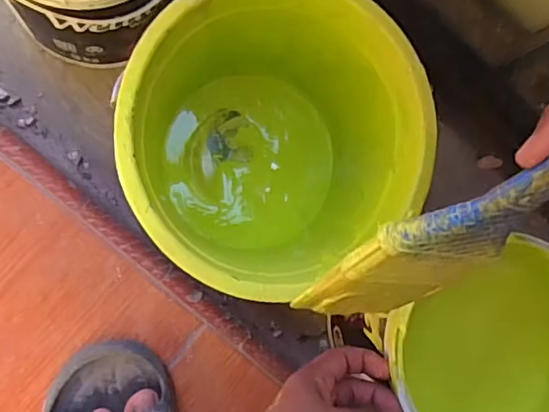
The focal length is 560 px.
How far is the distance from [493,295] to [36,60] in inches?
19.39

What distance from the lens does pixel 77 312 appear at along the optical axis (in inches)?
19.64

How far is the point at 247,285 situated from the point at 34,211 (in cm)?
23.4

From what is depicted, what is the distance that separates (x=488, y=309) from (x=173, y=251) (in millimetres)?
302

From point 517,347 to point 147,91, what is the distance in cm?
37.9

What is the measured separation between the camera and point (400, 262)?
0.263 metres

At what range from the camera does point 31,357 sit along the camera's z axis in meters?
0.487

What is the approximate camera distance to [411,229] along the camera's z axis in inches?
9.80

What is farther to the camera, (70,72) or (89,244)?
(70,72)

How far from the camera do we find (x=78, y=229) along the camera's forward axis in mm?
504

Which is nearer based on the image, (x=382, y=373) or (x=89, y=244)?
(x=382, y=373)

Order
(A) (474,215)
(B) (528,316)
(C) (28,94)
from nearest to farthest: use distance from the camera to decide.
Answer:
(A) (474,215), (B) (528,316), (C) (28,94)

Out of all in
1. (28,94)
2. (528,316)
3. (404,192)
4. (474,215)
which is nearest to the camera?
(474,215)

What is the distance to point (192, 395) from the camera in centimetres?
51.1

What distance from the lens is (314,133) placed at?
22.88 inches

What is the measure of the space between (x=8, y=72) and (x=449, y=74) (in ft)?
1.446

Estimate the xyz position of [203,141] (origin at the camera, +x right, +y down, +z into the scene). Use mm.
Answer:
(-72, -65, 564)

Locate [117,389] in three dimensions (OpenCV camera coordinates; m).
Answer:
(-0.139, 0.162, 0.487)

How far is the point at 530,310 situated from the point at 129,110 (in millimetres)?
372

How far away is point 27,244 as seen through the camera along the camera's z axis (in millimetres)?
493

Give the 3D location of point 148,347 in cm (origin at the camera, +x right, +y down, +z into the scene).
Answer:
(-11.5, 12.9, 50.5)

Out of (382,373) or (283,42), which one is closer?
(382,373)

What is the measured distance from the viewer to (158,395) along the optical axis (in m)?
0.480
